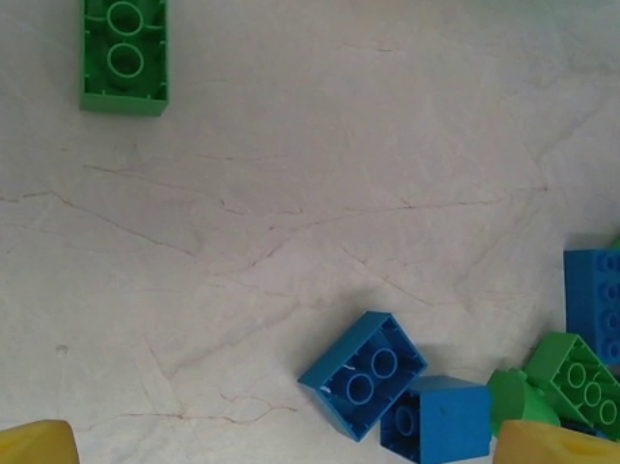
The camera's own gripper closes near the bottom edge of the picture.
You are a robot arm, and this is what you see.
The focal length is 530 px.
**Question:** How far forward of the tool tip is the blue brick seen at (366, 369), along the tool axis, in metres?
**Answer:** 0.118 metres

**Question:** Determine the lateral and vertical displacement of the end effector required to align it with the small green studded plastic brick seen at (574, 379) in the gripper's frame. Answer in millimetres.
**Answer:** right by 158 millimetres; down by 116 millimetres

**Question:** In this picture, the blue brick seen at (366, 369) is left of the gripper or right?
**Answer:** right

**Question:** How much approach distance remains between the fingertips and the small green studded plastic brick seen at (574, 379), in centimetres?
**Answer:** 15.7 centimetres

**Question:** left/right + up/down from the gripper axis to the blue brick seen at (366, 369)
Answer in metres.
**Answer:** right by 0.036 metres; down by 0.078 metres

